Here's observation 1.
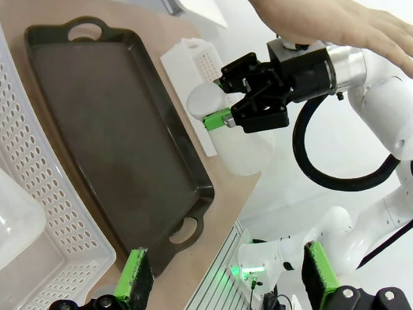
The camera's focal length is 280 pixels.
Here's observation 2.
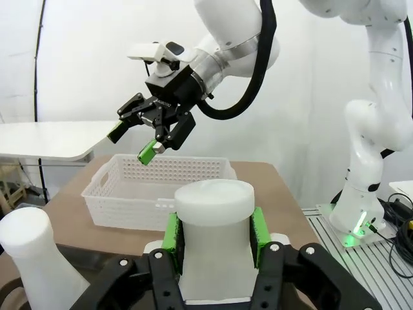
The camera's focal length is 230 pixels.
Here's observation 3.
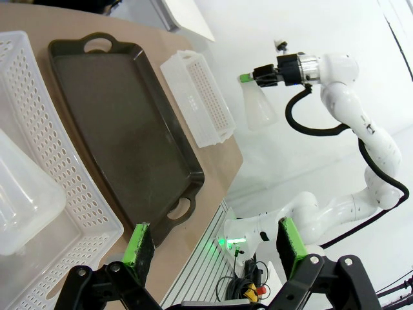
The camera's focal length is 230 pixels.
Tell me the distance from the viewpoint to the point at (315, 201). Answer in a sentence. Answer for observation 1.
The depth is 166 cm.
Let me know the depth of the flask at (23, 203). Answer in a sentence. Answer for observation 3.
It's roughly 16 cm from the lens.
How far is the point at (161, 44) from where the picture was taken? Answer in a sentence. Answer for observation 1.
It's about 69 cm away.
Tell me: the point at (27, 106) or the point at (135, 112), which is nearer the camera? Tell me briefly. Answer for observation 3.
The point at (27, 106), by the look of it.
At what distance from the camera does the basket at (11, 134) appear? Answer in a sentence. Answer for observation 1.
It's 25 cm away.
